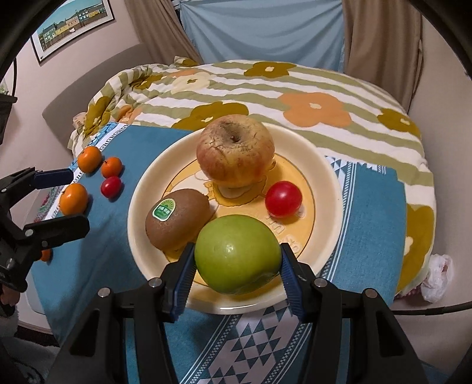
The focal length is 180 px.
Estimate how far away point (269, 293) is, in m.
0.11
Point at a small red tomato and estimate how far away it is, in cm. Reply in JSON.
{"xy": [283, 199], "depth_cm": 14.6}
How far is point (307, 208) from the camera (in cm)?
16.1
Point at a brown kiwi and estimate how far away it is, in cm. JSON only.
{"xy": [176, 221], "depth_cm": 13.5}
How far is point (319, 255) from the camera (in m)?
0.11
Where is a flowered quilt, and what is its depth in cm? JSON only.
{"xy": [295, 97], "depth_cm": 60.8}
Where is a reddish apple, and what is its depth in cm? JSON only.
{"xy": [236, 152], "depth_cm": 13.8}
